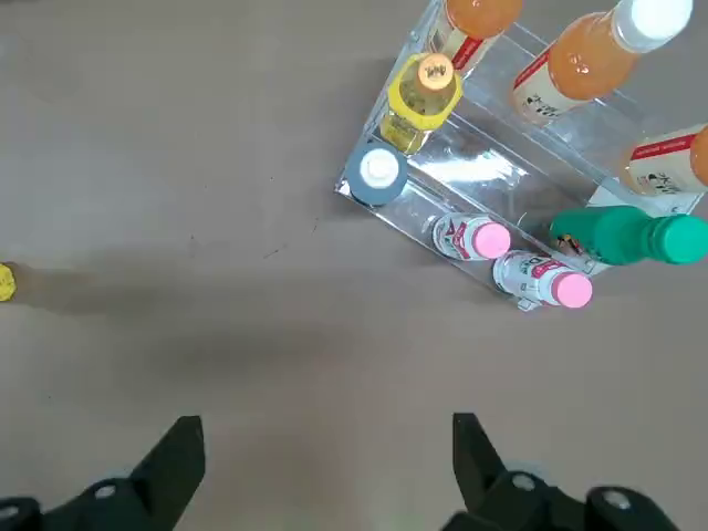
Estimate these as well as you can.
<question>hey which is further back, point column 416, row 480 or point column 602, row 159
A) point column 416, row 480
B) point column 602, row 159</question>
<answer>A)</answer>
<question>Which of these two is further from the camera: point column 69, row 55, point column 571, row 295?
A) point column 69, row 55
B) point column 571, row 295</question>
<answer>A)</answer>
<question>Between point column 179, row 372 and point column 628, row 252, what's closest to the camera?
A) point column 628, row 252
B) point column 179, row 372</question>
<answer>A)</answer>
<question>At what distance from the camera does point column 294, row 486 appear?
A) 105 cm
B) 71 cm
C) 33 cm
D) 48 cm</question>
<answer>B)</answer>
